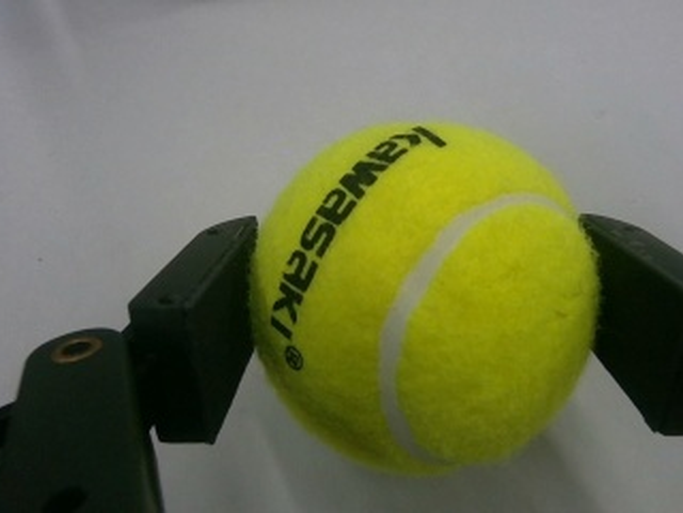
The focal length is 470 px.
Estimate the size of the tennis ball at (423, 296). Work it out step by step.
Real size: about 6.1 cm
Edges: (423, 125), (423, 473)
Size in pixels = 473 - 125 = 348 px
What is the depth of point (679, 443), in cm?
11.4
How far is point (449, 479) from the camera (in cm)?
11.2
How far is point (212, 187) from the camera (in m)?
0.151
